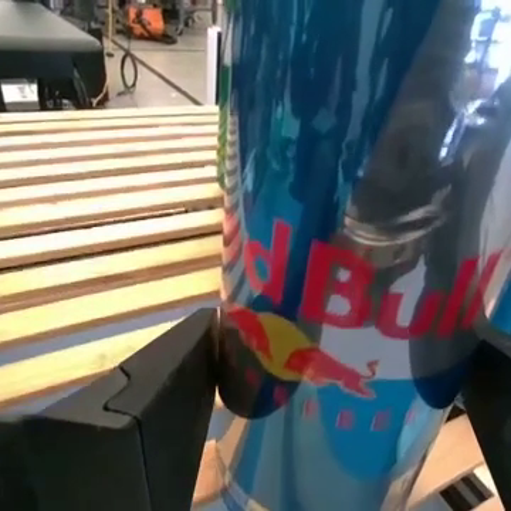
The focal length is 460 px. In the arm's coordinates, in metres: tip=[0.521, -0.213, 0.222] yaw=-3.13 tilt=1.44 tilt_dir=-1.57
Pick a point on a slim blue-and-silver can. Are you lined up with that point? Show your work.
Slim blue-and-silver can: at (331, 227)
Spot straight below the gripper: (320, 464)
Offset right in the image ~ -0.010 m, after correcting for the viewing angle (in raw pixels, the point is right of the landing spot)
Offset up in the image ~ -0.026 m, after correcting for the viewing angle (in raw pixels, the point is above the landing spot)
Image right, in the arm's axes = (cos(yaw), sin(yaw)) = (cos(-3.13), sin(-3.13)) = (-1.000, -0.012)
Image up, in the arm's axes = (-sin(yaw), cos(yaw)) = (0.012, -1.000)
Move = offset right * image right + offset up * image up = -0.010 * (-1.000, -0.012) + (-0.026) * (0.012, -1.000) = (0.010, 0.026) m
Target = tip + move = (0.521, -0.213) + (0.010, 0.026) = (0.531, -0.187) m
Distance to move = sqrt(0.010**2 + 0.026**2) = 0.028 m
Lined up (within 0.02 m)? 0.028 >= 0.02, so no
